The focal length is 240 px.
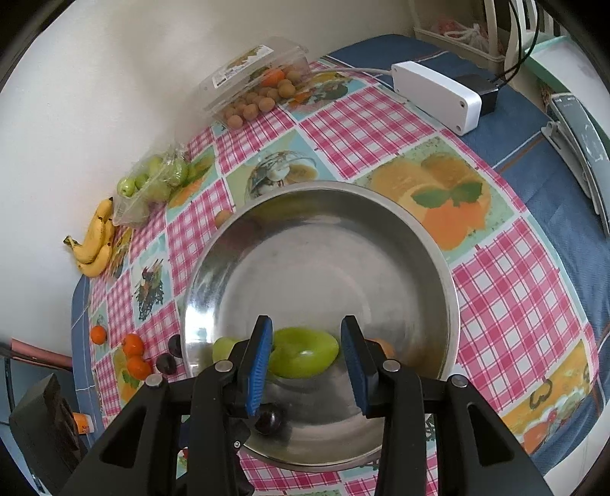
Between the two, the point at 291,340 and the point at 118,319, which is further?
the point at 118,319

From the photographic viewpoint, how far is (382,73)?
0.25 m

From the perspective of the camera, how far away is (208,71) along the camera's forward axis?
301 millimetres

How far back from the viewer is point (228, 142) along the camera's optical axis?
335mm

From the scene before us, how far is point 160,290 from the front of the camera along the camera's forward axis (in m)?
0.29

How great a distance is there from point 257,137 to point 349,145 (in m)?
0.14

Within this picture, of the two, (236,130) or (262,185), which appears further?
(236,130)

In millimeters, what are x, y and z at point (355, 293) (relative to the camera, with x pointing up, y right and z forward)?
(-25, 41, 184)

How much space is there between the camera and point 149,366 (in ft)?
0.81

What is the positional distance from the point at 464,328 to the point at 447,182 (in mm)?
128

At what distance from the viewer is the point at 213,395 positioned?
61mm

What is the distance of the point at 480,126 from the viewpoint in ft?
0.57

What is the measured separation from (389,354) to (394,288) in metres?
0.05

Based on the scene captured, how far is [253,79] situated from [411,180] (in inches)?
9.93

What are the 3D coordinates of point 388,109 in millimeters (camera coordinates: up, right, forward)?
(185, 102, 227)

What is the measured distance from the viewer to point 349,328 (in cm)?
10.3

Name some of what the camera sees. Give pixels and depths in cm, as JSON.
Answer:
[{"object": "steel bowl", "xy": [450, 291], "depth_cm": 12.5}, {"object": "dark plum", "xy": [268, 417], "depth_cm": 15.7}]

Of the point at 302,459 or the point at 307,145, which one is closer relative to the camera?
the point at 302,459
